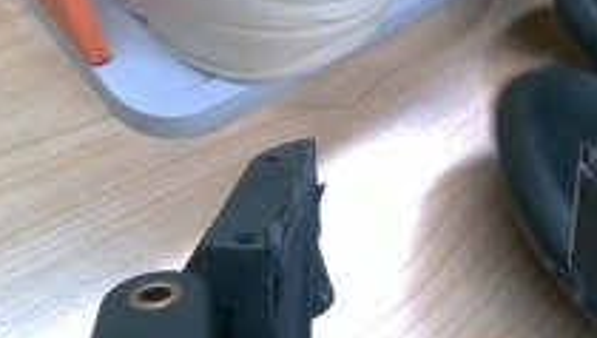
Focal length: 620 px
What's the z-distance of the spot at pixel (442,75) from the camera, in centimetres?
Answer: 24.6 cm.
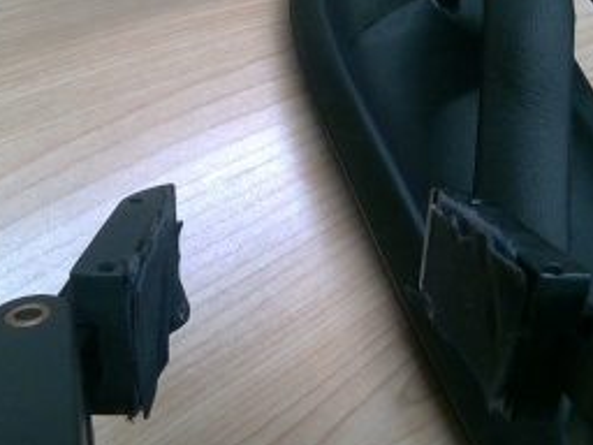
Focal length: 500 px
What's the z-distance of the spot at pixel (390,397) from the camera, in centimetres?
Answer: 16.0 cm.
